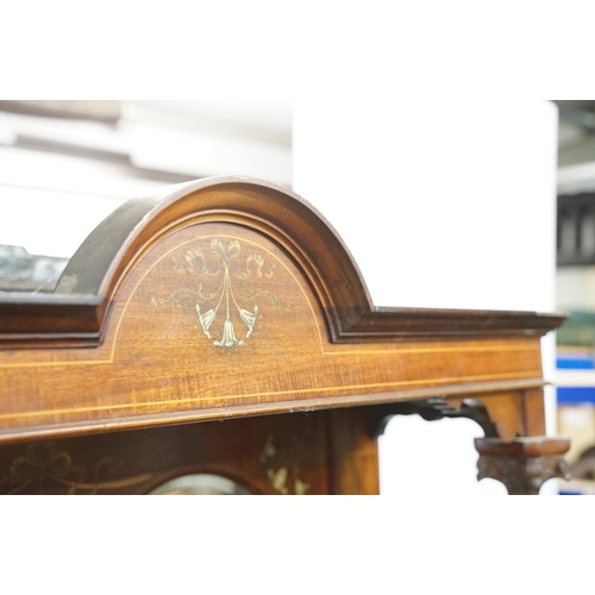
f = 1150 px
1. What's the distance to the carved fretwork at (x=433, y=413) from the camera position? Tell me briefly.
Its depth is about 4.8 feet.
